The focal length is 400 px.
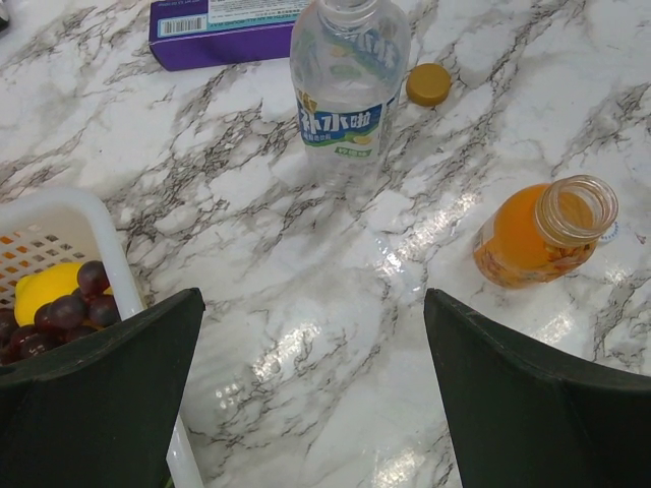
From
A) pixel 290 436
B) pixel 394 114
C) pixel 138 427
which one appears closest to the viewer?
pixel 138 427

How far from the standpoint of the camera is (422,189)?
0.352 meters

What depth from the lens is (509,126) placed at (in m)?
0.363

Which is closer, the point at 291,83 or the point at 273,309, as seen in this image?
the point at 273,309

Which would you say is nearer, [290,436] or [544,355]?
[544,355]

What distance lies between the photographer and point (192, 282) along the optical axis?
341 millimetres

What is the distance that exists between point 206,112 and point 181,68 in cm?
5.7

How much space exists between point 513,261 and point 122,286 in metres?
0.250

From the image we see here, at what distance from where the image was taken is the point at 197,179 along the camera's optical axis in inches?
14.40

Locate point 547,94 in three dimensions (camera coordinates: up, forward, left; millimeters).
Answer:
(145, 369, -205)

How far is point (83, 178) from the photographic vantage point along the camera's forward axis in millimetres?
373

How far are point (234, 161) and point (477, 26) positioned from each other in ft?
0.900

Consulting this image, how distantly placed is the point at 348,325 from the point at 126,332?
0.241 m

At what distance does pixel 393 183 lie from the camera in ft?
1.164

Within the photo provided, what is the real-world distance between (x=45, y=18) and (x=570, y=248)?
1.792ft

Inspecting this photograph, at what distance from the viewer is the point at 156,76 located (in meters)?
0.397

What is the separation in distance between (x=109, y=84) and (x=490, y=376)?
446mm

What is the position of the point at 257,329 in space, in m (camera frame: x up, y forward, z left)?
(-0.067, 0.328, 0.058)

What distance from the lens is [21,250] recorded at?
0.274 metres

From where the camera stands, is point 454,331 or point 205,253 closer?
point 454,331

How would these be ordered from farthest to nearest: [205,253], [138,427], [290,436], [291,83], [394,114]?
[291,83] > [205,253] > [290,436] > [394,114] > [138,427]

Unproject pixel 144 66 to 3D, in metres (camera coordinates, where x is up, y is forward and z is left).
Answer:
(0.185, 0.401, 0.186)

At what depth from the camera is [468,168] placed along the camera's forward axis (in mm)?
354
